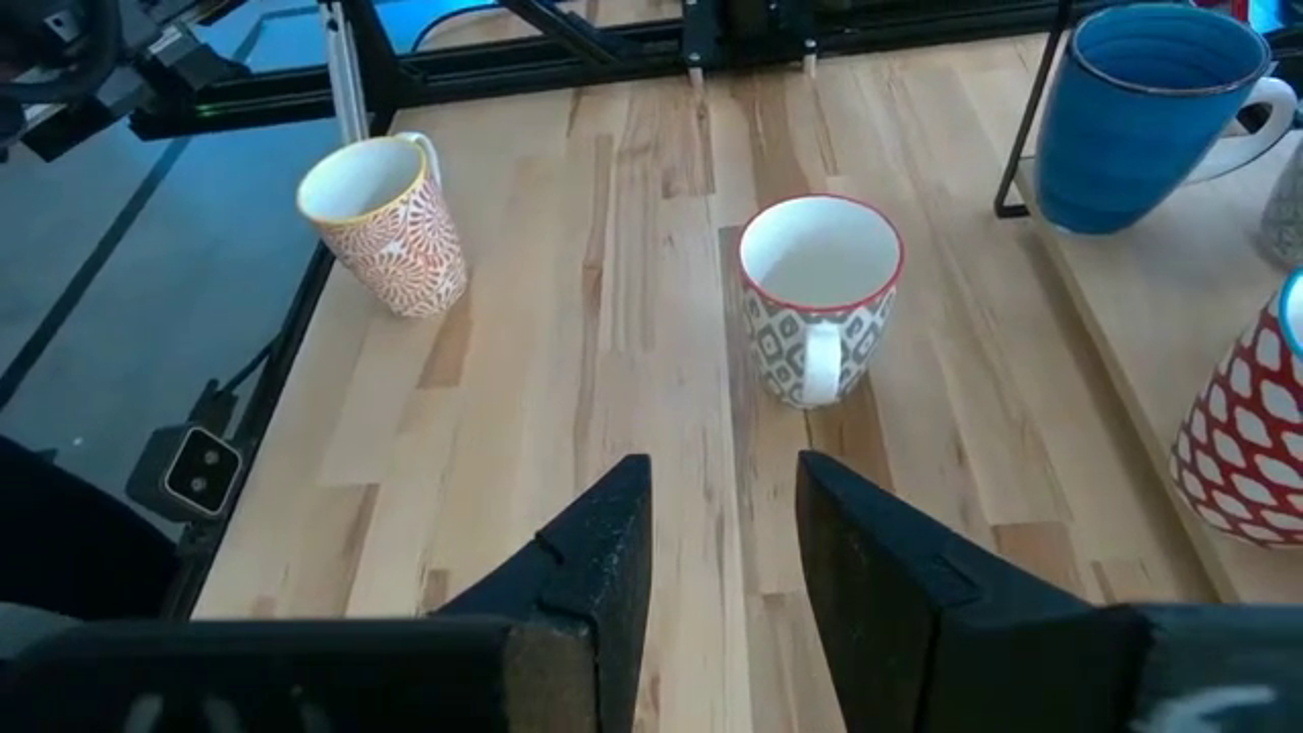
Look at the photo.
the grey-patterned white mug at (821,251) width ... 3 inches
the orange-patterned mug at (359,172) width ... 3 inches
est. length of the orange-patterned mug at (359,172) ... 5 inches
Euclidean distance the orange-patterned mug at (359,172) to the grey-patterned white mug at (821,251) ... 12 inches
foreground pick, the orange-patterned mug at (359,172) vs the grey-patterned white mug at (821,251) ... the grey-patterned white mug
